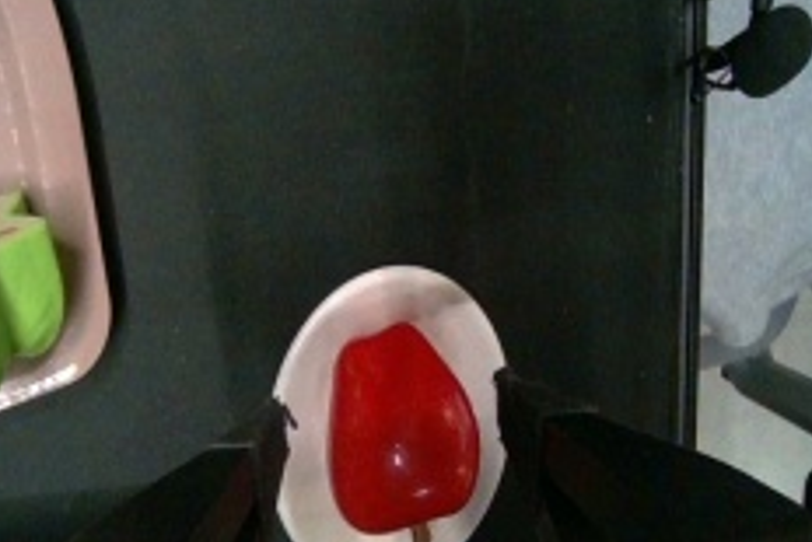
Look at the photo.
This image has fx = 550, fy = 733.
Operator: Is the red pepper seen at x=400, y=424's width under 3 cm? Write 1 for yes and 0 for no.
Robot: 0
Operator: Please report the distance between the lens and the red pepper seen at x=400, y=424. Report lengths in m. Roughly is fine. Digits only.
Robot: 0.17
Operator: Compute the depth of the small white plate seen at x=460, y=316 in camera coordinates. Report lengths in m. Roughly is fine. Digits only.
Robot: 0.21
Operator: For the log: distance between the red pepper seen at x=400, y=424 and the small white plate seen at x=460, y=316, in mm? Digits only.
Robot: 53
